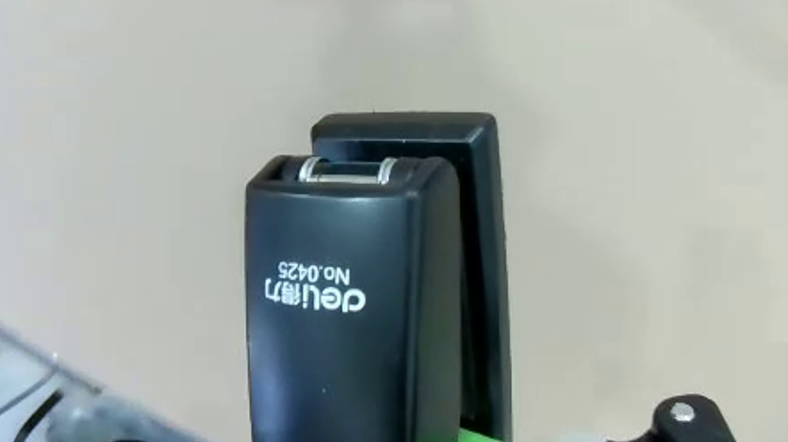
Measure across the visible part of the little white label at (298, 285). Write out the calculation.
Physical span ≈ 1.4 cm
Edge pixels: (264, 282), (362, 292)
Apparent span = √((362 - 264)² + (292 - 282)²) = 99 px
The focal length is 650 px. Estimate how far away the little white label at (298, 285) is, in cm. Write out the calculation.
Distance = focal length × physical span / apparent span = 650 × 1.4 / 99 = 9.2 cm
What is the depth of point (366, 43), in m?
0.286
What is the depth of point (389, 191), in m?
0.086
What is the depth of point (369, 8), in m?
0.281
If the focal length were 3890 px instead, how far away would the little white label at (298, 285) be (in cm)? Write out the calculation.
Distance = focal length × physical span / apparent span = 3890 × 1.4 / 99 = 55.0 cm
